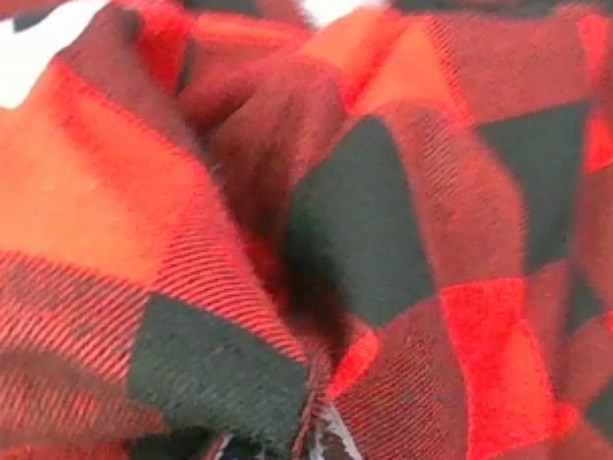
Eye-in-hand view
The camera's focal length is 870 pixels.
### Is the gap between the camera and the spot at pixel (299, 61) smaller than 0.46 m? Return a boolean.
true

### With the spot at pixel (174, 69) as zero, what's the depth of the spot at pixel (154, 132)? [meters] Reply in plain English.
Looks like -0.079 m.

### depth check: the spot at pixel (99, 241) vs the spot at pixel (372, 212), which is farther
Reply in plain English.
Farther: the spot at pixel (372, 212)

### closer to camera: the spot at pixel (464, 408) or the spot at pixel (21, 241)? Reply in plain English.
I'd say the spot at pixel (21, 241).

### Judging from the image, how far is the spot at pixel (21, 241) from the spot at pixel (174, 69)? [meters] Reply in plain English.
About 0.105 m.

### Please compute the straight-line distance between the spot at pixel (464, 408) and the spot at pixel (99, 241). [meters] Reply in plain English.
Close to 0.089 m.

